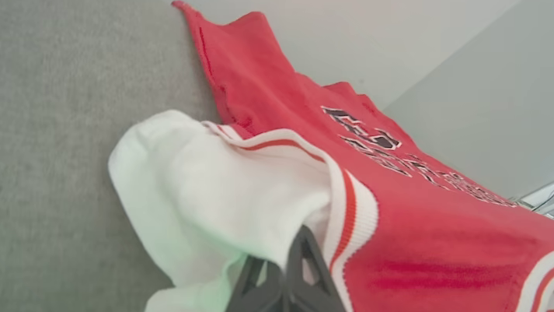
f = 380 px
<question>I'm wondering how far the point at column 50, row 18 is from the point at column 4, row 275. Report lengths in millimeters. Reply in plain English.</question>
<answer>Roughly 169 mm.</answer>
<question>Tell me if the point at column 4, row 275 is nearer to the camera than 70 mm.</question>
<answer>No.</answer>
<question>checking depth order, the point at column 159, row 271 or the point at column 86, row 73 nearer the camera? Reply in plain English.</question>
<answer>The point at column 159, row 271 is closer to the camera.</answer>
